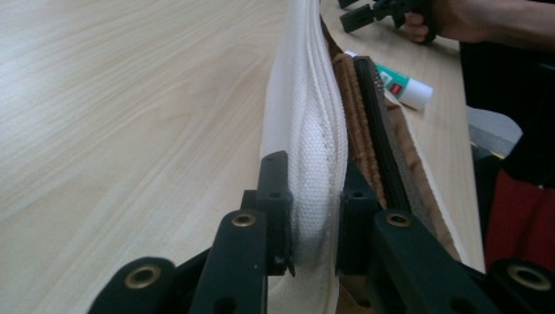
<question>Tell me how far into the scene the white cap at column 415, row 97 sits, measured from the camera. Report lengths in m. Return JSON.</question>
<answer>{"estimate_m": 0.286}</answer>
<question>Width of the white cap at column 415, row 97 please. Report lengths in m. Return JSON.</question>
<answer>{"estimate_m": 0.027}</answer>
